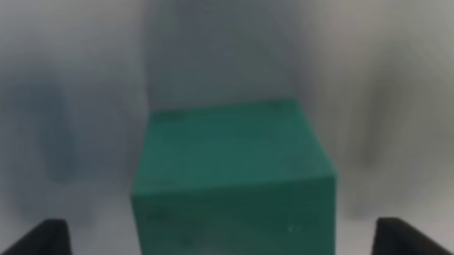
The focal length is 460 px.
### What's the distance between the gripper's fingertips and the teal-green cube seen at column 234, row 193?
35 mm.

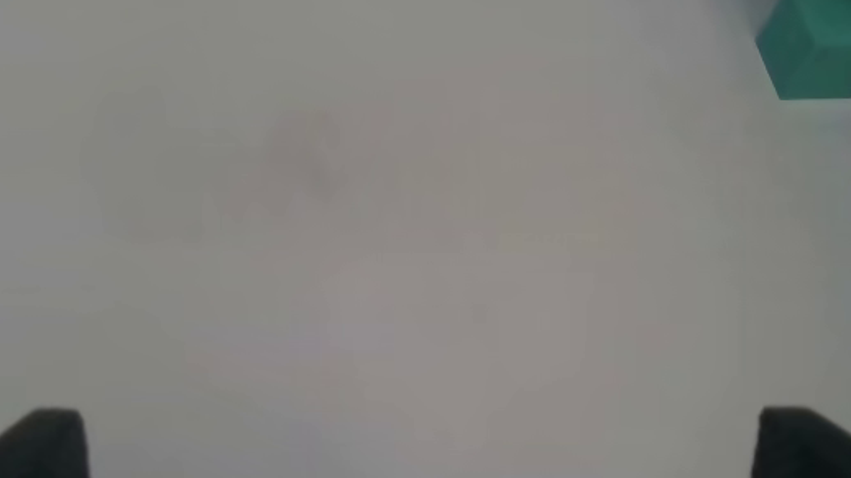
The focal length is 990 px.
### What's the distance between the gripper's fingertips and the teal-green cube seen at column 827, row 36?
393 mm.

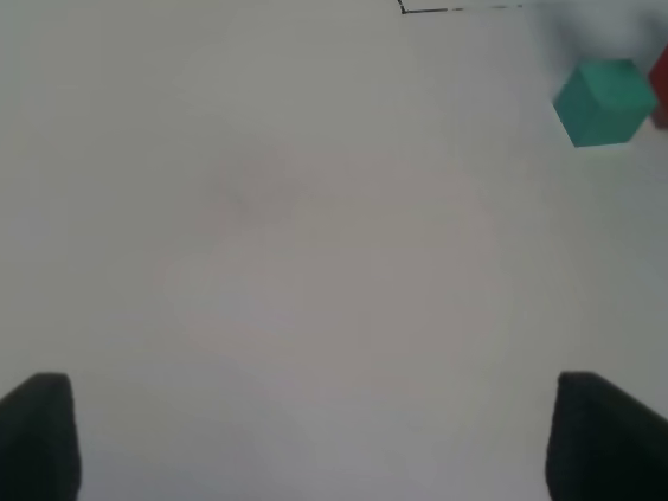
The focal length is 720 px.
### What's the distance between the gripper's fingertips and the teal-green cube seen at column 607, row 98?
396 mm.

